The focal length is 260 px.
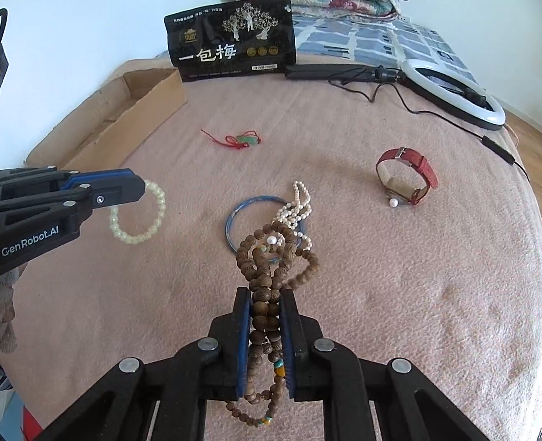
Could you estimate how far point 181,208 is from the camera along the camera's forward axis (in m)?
0.250

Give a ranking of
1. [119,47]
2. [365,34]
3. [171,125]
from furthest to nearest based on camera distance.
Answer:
[365,34]
[119,47]
[171,125]

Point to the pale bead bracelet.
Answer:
(138, 212)

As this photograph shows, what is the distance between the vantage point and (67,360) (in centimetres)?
16.0

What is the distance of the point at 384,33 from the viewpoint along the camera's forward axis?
0.682 m

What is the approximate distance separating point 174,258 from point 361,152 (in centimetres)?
23.5

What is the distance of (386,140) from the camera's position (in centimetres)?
29.5

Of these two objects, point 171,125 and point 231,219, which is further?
point 171,125

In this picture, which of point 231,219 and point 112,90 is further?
point 112,90

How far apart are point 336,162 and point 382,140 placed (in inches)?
3.30

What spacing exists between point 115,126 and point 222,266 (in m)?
0.224

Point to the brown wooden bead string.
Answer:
(271, 268)

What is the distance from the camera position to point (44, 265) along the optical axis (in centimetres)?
22.2

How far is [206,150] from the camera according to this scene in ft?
0.988

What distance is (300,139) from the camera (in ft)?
0.983

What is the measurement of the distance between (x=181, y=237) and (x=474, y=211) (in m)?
0.319

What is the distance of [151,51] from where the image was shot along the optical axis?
2.091 ft

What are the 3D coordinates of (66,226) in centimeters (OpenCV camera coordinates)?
(-9.4, 0.2, 9.0)

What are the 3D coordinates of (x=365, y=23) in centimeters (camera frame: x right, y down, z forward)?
(39.6, -80.6, 76.0)
